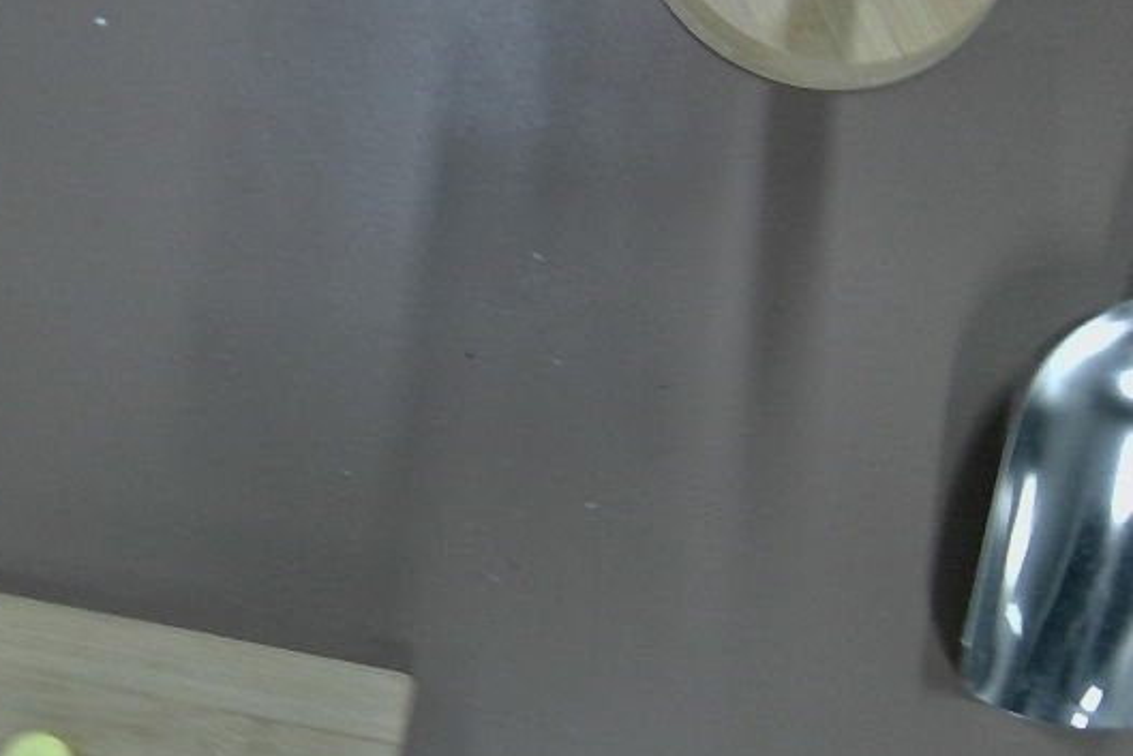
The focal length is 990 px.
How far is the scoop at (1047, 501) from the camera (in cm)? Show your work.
Physical span: about 12.4 cm
Opposite edges: (1047, 354), (1047, 720)
Span in pixels = 720 - 354 = 366 px
Depth = focal length * physical span / span in pixels = 990 * 12.4 / 366 = 33.5 cm
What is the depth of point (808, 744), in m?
0.34
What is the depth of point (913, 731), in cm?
34.2
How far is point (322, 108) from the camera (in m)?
0.36
